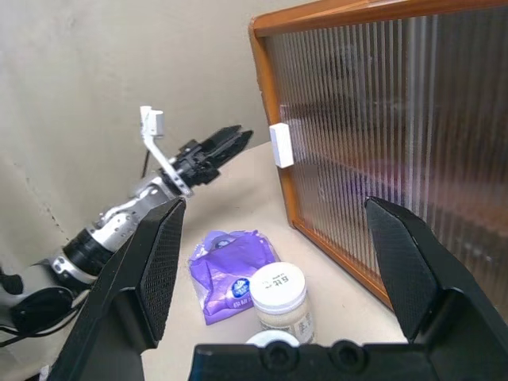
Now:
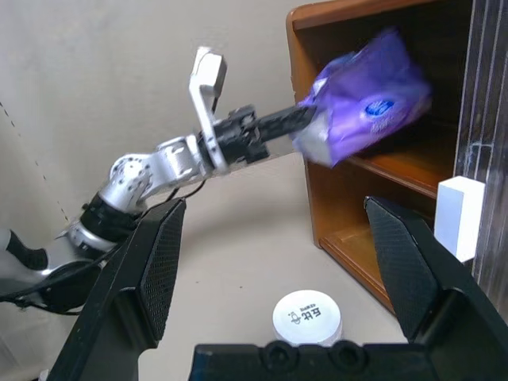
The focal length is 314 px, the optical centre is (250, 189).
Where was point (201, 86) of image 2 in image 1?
moved
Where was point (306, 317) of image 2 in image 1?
[277, 284]
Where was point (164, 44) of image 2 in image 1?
[135, 41]
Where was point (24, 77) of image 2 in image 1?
out of view
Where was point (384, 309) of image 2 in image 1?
[347, 275]
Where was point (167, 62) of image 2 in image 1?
[140, 58]
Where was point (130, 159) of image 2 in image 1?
moved
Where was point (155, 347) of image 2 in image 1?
on the gripper
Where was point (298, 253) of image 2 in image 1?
[274, 233]
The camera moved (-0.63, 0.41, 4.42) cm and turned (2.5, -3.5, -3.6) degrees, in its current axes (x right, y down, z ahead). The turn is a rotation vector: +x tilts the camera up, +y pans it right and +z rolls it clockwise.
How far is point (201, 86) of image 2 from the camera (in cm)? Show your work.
In image 1: it moved, so can't triangulate
Depth ~ 32.9 cm
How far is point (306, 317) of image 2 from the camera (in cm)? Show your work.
In image 1: (277, 284)
Lens distortion: small
Corrected for the turn = (277, 284) rotated by (-2.5, 3.5, 3.6) degrees = (290, 302)
Parallax in x = 290 - 306 = -16 px
Pixels from centre = 290 - 250 = 40 px
Depth = (focal length * move right - pixels from centre * move ahead) / parallax = (314 * (-0.63) - 40 * 4.42) / (-16) = (-197.82 - 176.8) / (-16) = -374.62 / (-16) = 23.4 cm
